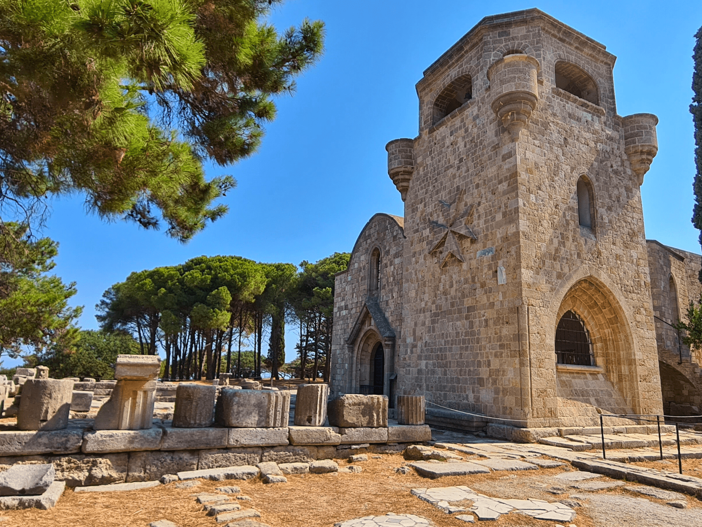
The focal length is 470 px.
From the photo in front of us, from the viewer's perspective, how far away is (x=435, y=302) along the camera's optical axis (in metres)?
12.5

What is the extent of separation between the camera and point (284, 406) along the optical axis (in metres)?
6.94

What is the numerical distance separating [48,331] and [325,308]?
52.1ft

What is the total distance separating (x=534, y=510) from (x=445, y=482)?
140cm

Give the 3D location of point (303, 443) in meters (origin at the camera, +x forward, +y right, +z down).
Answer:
(6.96, -0.69, 2.64)

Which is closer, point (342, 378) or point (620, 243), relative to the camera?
point (620, 243)

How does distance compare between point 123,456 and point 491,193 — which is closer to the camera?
point 123,456

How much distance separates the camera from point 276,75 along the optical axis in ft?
25.3

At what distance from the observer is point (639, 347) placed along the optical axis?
1156cm

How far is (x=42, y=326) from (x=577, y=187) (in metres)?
17.4

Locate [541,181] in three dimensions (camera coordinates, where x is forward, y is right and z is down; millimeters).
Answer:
(11006, 4521, -1931)

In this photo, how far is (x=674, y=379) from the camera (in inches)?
554

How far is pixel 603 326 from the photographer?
38.7ft

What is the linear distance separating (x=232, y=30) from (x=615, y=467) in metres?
8.16

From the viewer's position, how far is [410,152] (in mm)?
14365

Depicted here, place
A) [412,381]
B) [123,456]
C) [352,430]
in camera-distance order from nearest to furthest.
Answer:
[123,456] → [352,430] → [412,381]

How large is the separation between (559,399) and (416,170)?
751 centimetres

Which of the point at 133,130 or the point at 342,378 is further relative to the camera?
the point at 342,378

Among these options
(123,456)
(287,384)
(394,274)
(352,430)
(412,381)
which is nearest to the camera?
(123,456)

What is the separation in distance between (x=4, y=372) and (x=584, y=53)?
2855 cm

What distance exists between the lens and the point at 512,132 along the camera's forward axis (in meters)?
10.9

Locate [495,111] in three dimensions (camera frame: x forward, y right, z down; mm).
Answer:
(11201, 3465, -3644)

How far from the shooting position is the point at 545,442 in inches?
353
